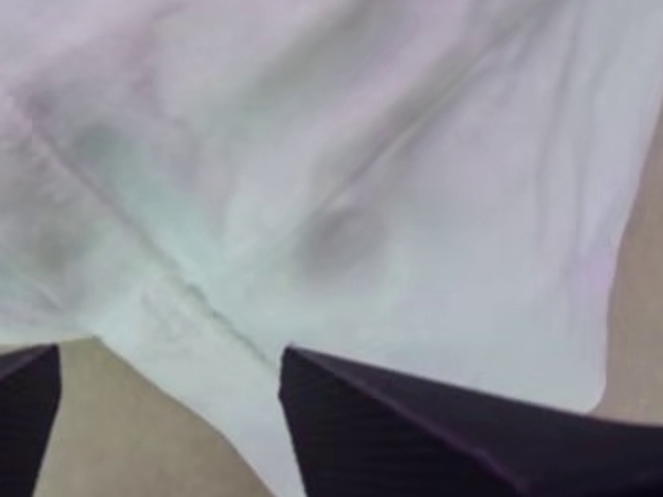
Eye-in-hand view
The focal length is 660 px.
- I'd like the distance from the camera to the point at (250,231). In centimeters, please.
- 13.9 centimeters
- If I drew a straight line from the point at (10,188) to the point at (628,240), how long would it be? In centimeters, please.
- 17.8 centimeters
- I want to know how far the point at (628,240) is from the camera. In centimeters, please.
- 19.6 centimeters
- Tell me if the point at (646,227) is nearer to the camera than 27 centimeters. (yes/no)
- yes
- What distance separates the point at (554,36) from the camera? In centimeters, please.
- 16.2 centimeters
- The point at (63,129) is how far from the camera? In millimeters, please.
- 115 millimeters
